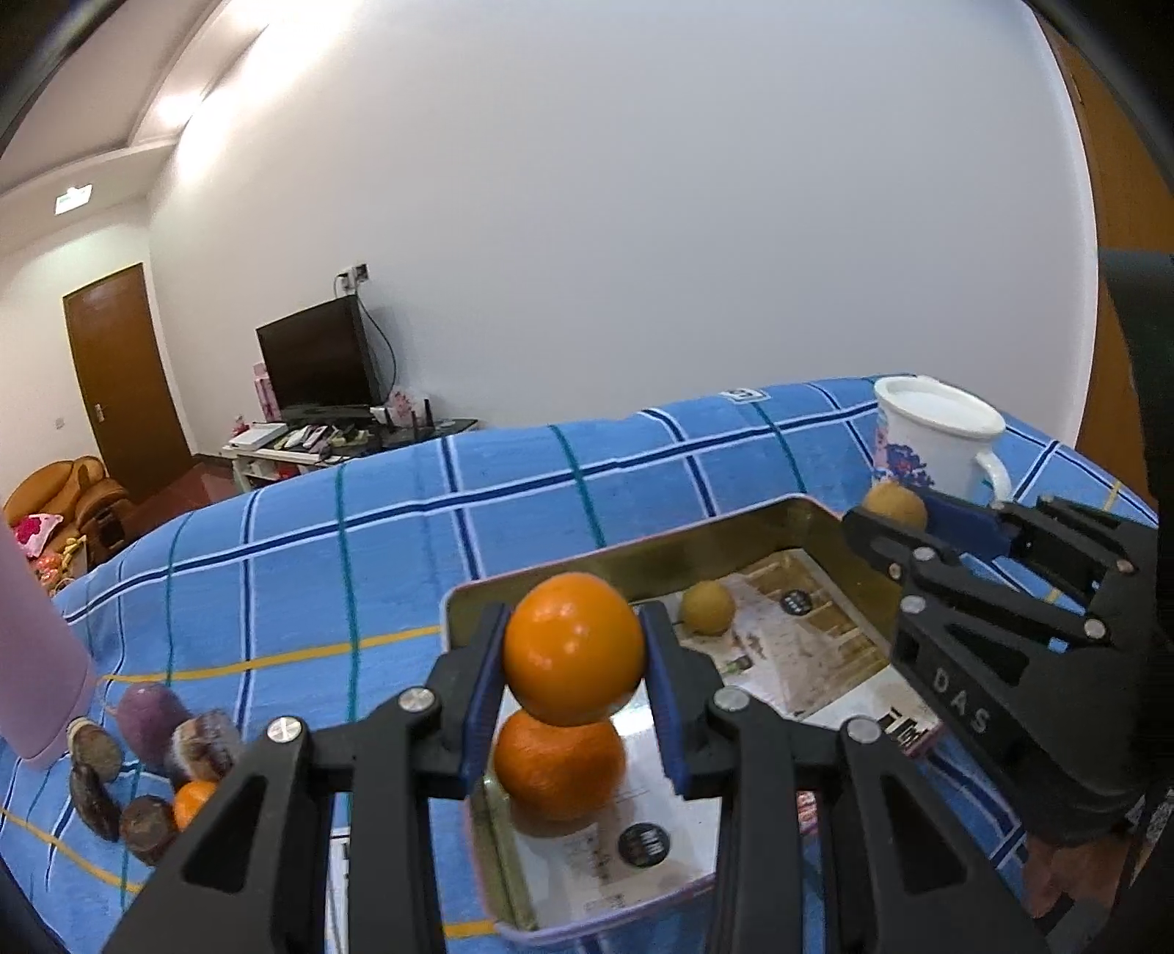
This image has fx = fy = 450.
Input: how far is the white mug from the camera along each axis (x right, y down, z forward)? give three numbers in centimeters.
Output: (20.6, -4.0, 19.3)
